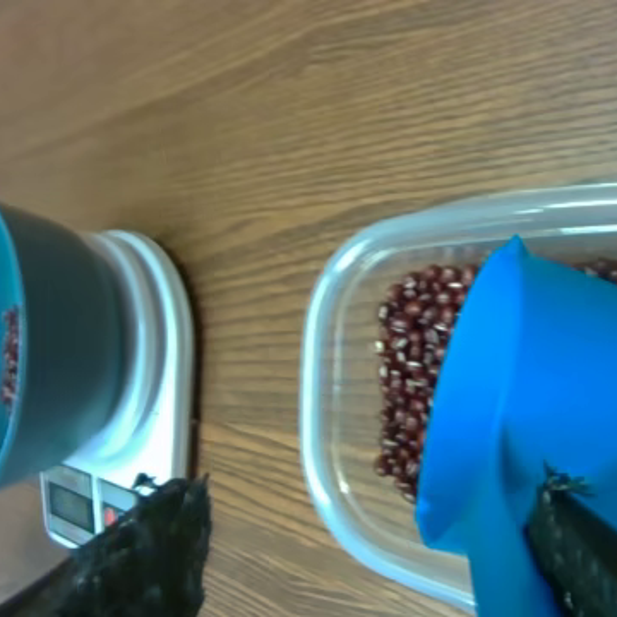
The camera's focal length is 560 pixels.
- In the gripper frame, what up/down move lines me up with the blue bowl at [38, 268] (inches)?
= down 0.9
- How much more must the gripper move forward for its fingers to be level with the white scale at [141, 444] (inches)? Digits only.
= 7.6
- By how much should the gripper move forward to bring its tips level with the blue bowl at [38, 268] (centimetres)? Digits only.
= 17.8
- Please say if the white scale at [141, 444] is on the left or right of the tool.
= left
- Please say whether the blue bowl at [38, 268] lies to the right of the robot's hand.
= no
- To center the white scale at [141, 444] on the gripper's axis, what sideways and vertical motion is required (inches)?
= left 5.5, down 5.6
